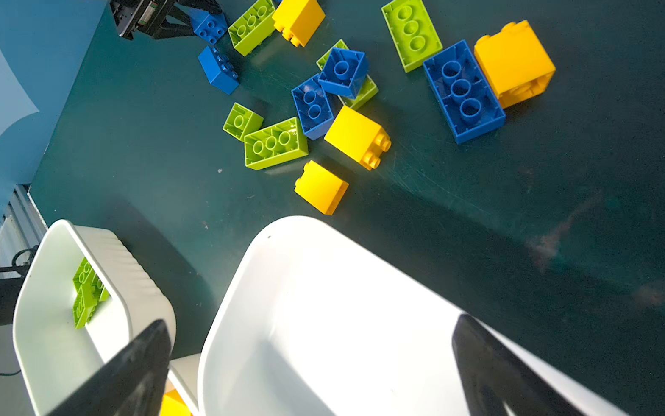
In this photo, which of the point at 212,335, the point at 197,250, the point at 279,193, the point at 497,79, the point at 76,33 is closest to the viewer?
the point at 497,79

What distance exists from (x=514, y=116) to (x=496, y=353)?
0.602 feet

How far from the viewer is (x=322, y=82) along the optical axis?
0.779 ft

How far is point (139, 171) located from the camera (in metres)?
0.39

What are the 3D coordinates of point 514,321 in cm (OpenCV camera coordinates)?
(11.5, 6.6, 20.5)

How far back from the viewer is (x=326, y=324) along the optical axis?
0.25 metres

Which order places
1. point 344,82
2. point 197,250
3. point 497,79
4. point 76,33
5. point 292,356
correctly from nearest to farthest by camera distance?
point 497,79, point 344,82, point 292,356, point 197,250, point 76,33

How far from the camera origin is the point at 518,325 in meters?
0.20

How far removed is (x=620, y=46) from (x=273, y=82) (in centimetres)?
28.1

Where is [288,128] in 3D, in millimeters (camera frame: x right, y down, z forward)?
(-44, -75, 273)

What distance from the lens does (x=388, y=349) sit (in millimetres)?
231

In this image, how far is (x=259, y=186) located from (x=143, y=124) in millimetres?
252

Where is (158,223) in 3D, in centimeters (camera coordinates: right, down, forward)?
(-23.0, 1.9, 35.9)

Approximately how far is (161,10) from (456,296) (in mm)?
366

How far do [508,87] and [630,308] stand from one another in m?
0.14

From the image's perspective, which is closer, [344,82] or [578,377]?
[578,377]

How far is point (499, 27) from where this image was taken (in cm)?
22.1

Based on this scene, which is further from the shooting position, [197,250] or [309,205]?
[197,250]

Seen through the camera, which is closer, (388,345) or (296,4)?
(388,345)

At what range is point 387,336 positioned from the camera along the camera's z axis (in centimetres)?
23.2

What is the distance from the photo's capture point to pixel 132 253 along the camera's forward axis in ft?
1.23

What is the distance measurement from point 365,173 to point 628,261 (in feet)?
0.55

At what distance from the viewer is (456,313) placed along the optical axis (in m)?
0.16
